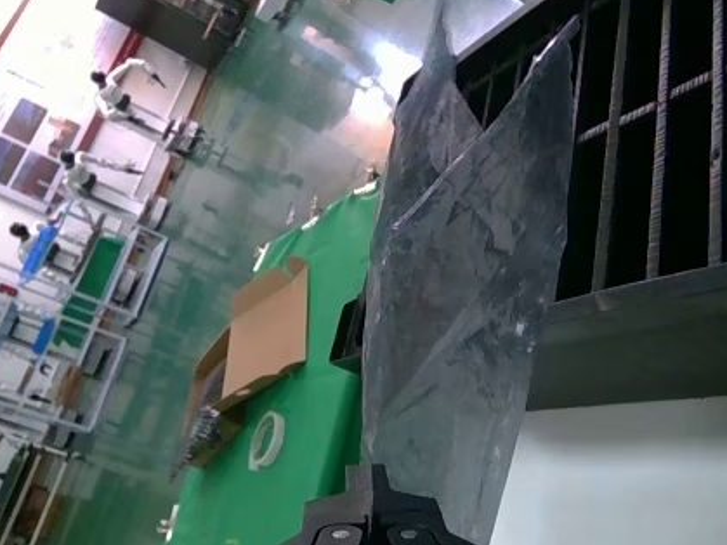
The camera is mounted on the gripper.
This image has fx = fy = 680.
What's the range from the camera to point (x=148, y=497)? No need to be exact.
14 ft.
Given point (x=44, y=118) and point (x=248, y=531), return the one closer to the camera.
Point (x=248, y=531).
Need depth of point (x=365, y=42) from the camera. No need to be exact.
13 ft.
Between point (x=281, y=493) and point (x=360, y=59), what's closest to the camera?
Point (x=281, y=493).
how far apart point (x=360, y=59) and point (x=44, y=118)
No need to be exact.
16 ft.
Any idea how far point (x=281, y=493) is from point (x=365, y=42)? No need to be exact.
12 ft.
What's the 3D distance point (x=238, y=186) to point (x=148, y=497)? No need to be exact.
8 ft.
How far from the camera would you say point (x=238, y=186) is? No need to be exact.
18 ft.
